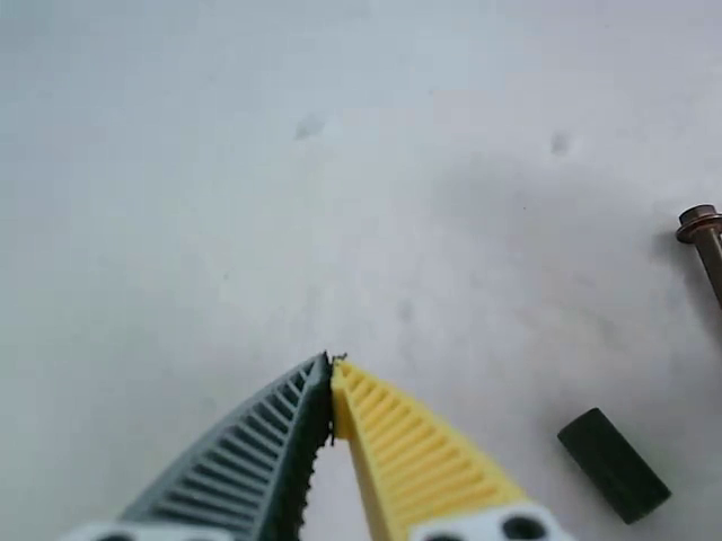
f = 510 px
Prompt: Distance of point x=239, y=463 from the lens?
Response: around 8.7 centimeters

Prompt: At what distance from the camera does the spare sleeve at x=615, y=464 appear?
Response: around 16.7 centimeters

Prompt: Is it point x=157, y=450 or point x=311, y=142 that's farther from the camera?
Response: point x=311, y=142

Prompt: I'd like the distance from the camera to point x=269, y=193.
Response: around 26.8 centimeters

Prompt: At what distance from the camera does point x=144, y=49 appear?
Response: around 36.5 centimeters

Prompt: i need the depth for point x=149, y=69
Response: around 34.9 centimeters

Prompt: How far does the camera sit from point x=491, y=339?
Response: around 21.0 centimeters

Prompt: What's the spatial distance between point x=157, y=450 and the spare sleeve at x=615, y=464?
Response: around 16.6 centimeters

